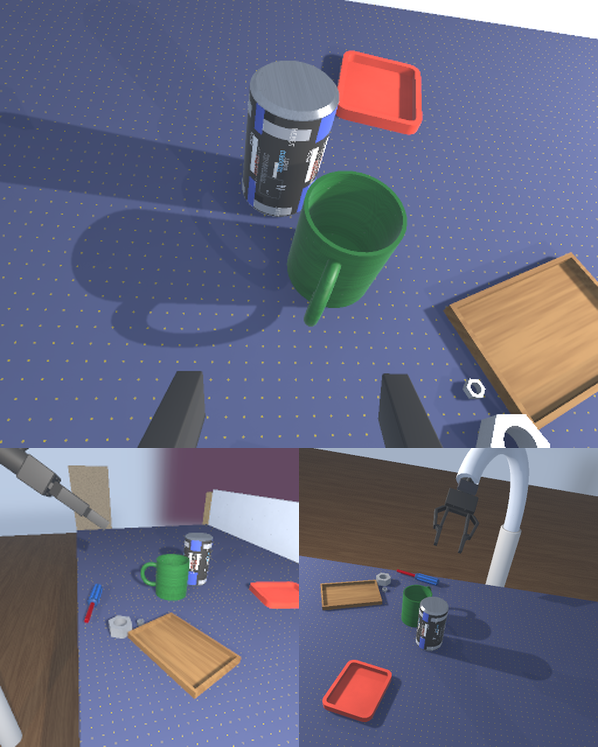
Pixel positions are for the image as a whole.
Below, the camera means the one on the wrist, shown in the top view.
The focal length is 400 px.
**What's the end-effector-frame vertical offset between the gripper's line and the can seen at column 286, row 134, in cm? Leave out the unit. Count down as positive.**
-7.6

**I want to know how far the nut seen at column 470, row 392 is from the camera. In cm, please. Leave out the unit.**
30.1

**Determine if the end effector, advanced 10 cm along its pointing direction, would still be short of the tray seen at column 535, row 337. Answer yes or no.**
yes

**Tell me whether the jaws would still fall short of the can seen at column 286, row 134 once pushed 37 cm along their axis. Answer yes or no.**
no

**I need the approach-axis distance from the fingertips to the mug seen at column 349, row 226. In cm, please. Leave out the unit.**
21.8

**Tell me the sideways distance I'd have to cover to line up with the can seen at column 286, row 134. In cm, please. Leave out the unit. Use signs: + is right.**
-0.6

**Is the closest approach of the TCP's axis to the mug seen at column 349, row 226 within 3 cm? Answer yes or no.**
no

